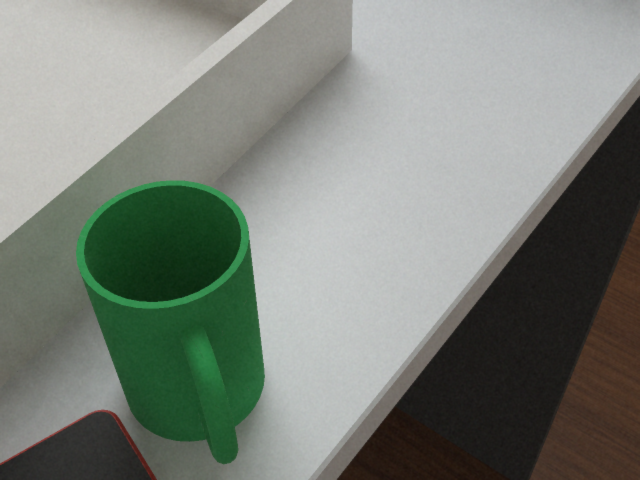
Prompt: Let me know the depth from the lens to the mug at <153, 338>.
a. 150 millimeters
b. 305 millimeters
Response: b

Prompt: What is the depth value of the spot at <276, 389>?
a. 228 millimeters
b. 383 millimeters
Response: b

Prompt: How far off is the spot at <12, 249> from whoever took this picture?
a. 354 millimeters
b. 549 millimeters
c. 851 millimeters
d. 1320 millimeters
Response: a

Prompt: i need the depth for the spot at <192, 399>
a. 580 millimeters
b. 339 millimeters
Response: b

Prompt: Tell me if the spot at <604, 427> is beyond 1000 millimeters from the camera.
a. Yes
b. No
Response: a

